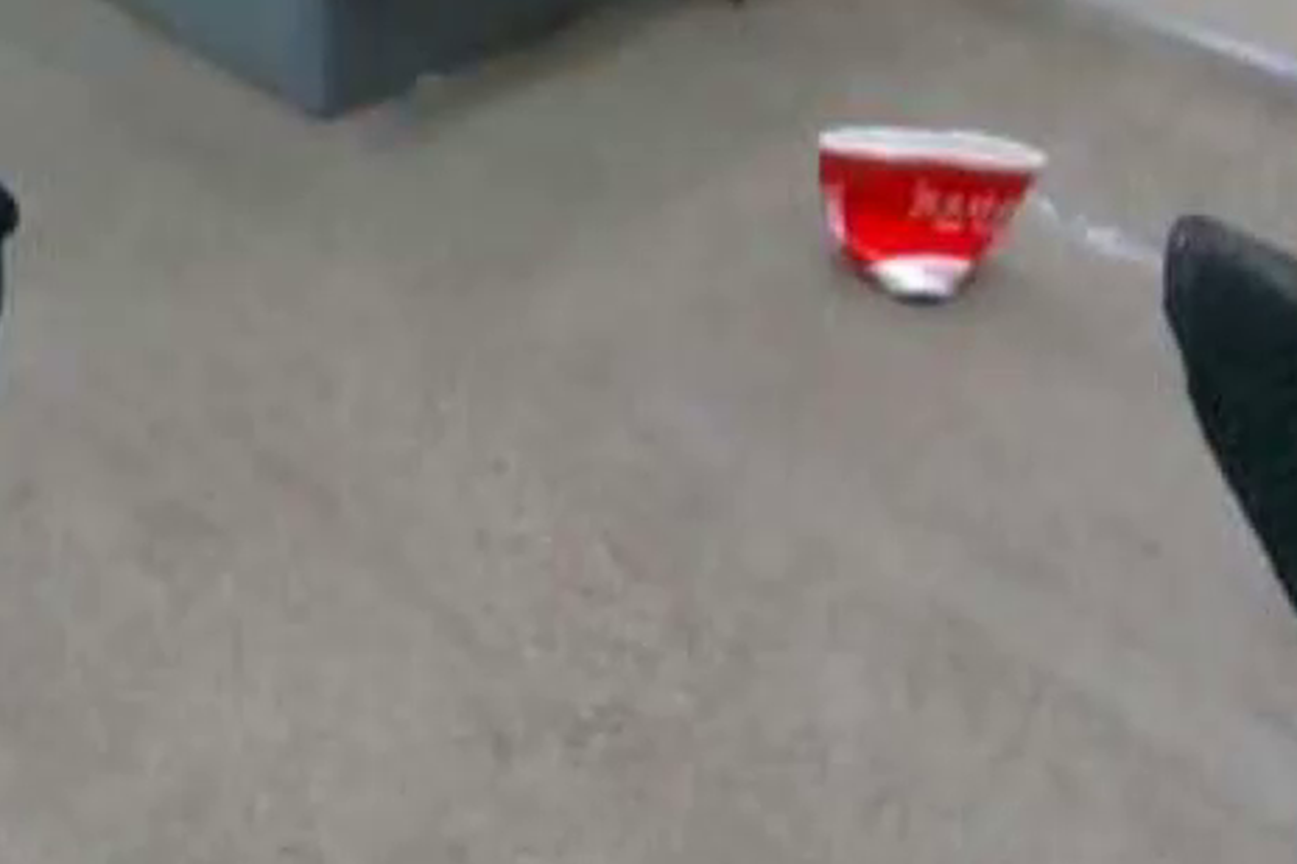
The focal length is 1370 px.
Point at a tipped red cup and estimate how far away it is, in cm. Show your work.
Pixel: (929, 202)
Endpoints: (825, 211), (1012, 219)
Apparent size = sqrt((1012 - 825)**2 + (219 - 211)**2) = 187 px
True size ~ 12.9 cm
Distance from the camera = focal length * true size / apparent size = 1370 * 12.9 / 187 = 94.5 cm
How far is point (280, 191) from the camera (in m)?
1.035
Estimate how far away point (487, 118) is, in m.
1.141
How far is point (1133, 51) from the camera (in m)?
1.330
